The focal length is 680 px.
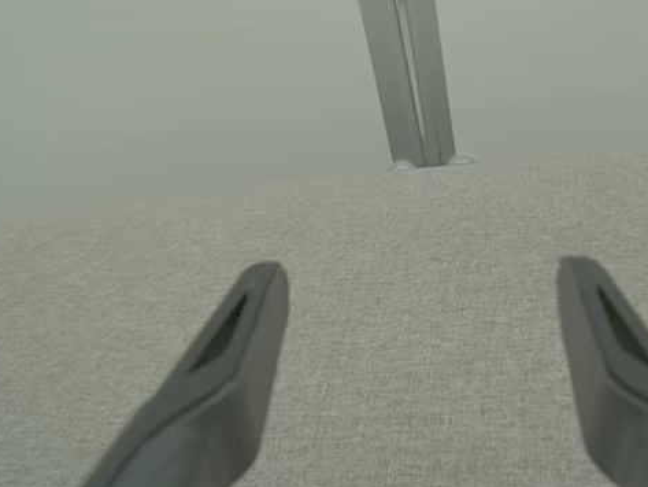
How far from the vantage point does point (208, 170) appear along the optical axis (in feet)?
2.78

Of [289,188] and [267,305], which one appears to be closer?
[267,305]

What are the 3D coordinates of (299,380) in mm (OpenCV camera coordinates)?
(-9, 57, 289)

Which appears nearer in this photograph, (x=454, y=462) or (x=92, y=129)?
(x=454, y=462)

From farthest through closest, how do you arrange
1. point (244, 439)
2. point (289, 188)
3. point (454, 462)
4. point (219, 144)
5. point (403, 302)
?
point (219, 144) → point (289, 188) → point (403, 302) → point (454, 462) → point (244, 439)

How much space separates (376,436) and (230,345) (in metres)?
0.18

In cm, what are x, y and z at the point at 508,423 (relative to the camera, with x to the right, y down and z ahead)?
(6.8, 6.5, 24.3)

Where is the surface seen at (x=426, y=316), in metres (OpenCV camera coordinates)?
(0.047, 0.032, 0.303)

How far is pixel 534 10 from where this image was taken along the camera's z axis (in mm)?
645

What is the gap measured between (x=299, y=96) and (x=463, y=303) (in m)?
0.51

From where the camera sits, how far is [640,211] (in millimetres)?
340

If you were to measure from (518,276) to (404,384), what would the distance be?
82 mm

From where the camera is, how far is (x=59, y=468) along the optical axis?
0.28m

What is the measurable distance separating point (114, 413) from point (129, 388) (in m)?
0.01

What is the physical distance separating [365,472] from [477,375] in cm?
6.0

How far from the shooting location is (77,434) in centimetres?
29.8

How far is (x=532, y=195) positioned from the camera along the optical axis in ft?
1.25

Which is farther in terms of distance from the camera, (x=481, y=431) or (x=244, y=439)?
(x=481, y=431)

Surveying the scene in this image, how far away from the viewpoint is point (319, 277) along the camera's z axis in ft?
1.16

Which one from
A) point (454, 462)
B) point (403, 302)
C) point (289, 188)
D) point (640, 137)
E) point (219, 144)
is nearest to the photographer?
point (454, 462)

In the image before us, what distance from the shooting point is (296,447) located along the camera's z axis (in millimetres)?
259

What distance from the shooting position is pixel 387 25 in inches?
27.41

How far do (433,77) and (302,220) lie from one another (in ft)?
1.18
